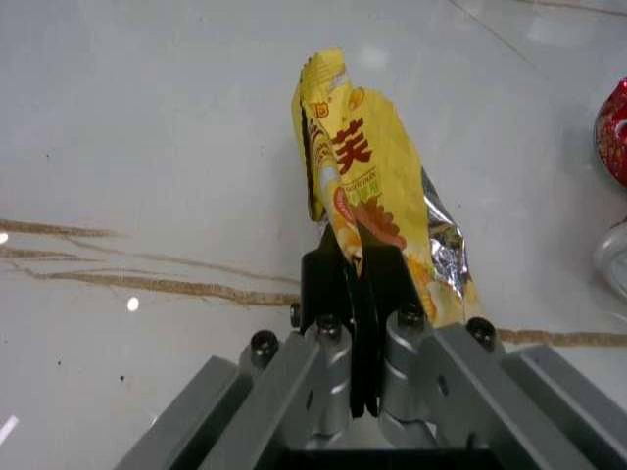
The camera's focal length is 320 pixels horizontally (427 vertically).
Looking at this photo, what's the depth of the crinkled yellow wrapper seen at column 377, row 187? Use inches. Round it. 5
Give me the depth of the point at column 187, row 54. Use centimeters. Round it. 23
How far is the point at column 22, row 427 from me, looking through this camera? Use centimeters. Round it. 11
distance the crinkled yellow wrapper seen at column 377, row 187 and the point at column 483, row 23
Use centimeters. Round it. 22
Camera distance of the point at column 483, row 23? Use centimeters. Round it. 27
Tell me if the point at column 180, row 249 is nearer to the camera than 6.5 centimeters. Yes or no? no
